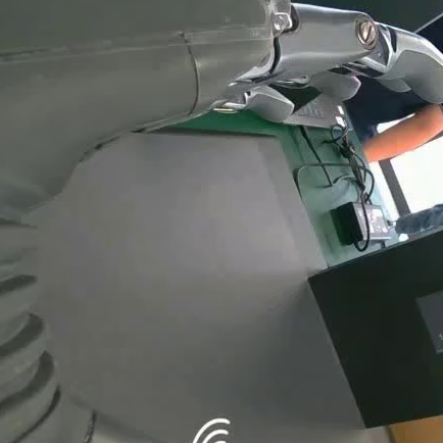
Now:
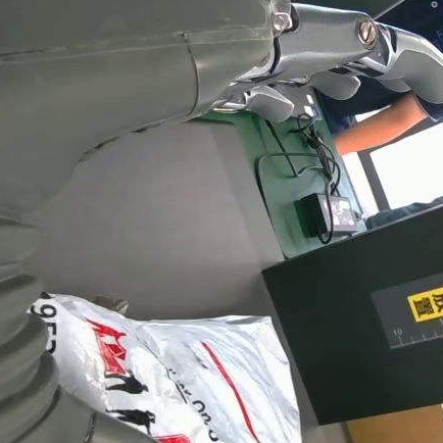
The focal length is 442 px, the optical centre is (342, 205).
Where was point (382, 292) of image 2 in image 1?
[427, 298]
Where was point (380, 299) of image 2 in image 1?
[425, 304]
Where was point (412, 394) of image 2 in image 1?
out of view
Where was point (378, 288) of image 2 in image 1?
[423, 294]
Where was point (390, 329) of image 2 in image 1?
[436, 333]
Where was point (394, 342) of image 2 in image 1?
[440, 346]
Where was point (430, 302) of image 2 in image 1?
out of view
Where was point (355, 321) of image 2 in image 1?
[401, 326]
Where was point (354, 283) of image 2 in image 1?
[400, 289]
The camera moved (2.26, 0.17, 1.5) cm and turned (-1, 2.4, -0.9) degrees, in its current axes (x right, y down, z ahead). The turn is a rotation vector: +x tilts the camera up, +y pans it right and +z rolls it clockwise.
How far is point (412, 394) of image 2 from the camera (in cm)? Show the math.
Same point in image 1: out of view, so can't triangulate
Estimated depth ≈ 36.2 cm
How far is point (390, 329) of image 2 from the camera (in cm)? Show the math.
Same point in image 1: (436, 333)
Lens distortion: small
Corrected for the turn = (436, 333) rotated by (1, -2.4, 0.9) degrees = (414, 325)
Parallax in x = 414 - 390 = 24 px
Pixels from centre = 414 - 342 = 72 px
Depth = (focal length · move right - pixels from centre · move ahead) / parallax = (442 · 2.26 - 72 · 1.5) / 24 = (998.92 - 108) / 24 = 890.92 / 24 = 37.1 cm
